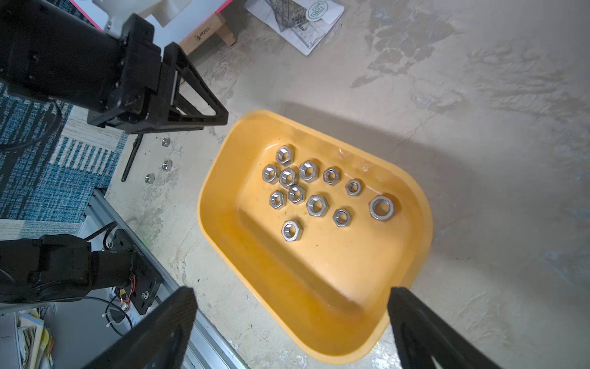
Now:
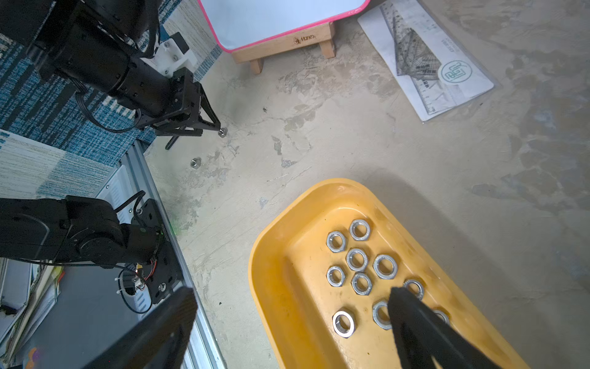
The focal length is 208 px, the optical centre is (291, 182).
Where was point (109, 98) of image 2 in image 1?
[55, 154]
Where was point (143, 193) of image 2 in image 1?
[110, 226]
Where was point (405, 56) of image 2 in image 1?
[282, 15]
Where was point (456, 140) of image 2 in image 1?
[332, 57]
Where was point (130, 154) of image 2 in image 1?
[92, 204]
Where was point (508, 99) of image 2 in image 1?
[357, 13]
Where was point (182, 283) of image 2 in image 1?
[163, 283]
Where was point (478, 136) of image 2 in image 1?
[345, 47]
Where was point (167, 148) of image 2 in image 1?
[123, 181]
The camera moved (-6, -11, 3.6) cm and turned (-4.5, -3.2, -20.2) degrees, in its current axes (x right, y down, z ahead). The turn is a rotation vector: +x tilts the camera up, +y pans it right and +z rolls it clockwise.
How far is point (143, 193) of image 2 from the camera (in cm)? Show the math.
Match in image 1: (110, 226)
Lens distortion: small
With the camera's turn undone = (110, 226) rotated by (4.5, 3.2, 20.2) degrees = (129, 148)
Parallax in y = 148 - 193 = -45 px
Pixels from centre = 148 - 182 = -34 px
Depth = (focal length · move down - pixels from centre · move ahead) / parallax = (208 · (-11) - (-34) · 3.6) / (-45) = (-2288 - (-122.4)) / (-45) = -2165.6 / (-45) = 48.1 cm
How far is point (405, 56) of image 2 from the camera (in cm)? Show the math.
Match in image 1: (282, 15)
Lens distortion: small, but non-square pixels can throw off triangulation
Estimated depth ≈ 29.4 cm
